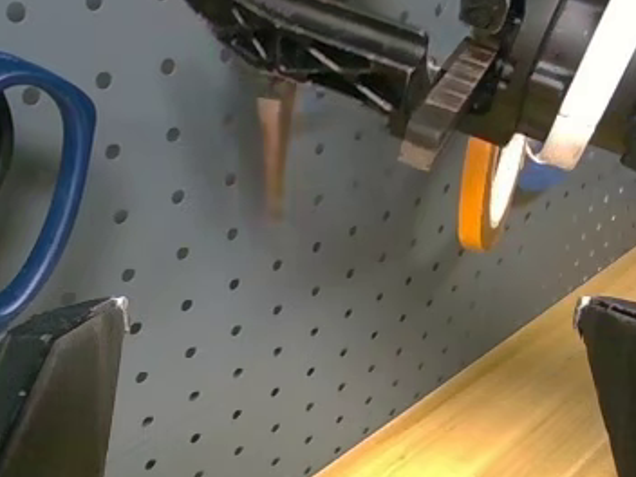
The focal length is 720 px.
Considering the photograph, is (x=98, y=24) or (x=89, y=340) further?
(x=98, y=24)

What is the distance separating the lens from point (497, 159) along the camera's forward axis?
0.918 feet

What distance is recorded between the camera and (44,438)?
0.236ft

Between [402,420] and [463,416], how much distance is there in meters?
0.039

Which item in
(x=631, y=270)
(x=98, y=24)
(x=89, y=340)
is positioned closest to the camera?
(x=89, y=340)

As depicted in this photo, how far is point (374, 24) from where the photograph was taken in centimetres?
19.9

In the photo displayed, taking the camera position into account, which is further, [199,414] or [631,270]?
[631,270]

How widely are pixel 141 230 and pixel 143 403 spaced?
8.0 centimetres

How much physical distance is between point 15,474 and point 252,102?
0.217 metres

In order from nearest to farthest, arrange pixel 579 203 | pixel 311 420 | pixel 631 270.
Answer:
pixel 311 420 < pixel 579 203 < pixel 631 270

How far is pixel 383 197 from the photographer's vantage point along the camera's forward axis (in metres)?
0.349

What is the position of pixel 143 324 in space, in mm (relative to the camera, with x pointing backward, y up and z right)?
(-272, -33, -67)

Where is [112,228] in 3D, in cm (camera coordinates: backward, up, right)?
(-24.4, 0.3, -7.1)

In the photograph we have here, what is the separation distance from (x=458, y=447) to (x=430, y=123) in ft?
0.976

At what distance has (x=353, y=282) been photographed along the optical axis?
0.357 metres

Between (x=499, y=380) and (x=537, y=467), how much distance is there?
0.238ft

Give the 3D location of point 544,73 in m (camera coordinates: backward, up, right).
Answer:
(-0.193, 0.044, 0.060)

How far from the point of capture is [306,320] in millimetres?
343

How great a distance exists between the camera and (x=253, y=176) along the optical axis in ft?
0.932

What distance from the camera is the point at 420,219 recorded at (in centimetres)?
37.7

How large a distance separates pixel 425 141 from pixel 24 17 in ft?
0.389

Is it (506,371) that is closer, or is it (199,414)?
(199,414)

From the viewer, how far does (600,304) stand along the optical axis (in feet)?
0.349
